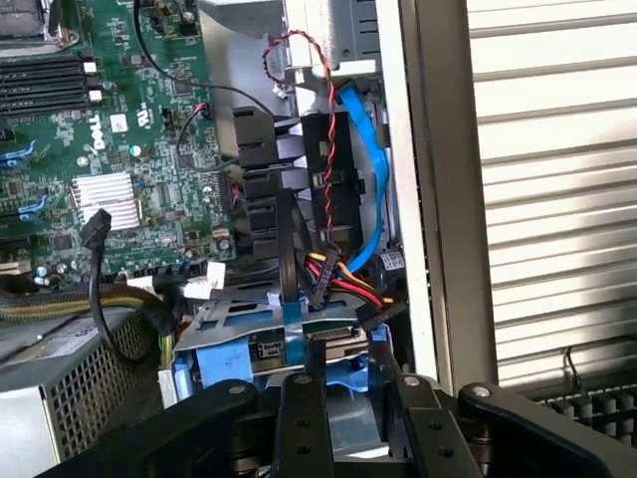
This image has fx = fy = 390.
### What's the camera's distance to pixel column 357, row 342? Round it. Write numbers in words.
Twenty-one centimetres.

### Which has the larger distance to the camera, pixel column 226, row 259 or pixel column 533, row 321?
Pixel column 533, row 321.

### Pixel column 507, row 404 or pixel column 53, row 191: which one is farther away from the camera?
Pixel column 53, row 191.

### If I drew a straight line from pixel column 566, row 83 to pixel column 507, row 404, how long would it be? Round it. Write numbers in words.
Thirty-nine centimetres.

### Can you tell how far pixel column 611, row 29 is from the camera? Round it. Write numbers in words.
Thirty-seven centimetres.

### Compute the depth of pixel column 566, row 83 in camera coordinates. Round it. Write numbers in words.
Thirty-eight centimetres.

